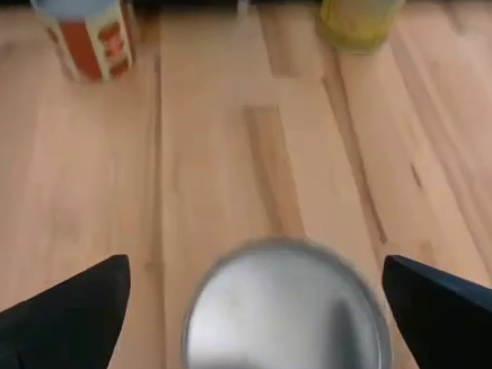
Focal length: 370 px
(1) Looking at the image, how far left or right of the fingertips is the silvery round lid at column 286, row 322? Reply in plain English.
Solution: Close to 8 mm right.
(2) Looking at the wrist camera feed, what's the up/down separation between the silvery round lid at column 286, row 322 and the gripper's pointing line? Reply in plain English.
Solution: That's 21 mm down, gripper frame.
(3) What's the distance to the silvery round lid at column 286, row 322 from the camera position? Reply in plain English.
Solution: It's roughly 119 mm from the lens.
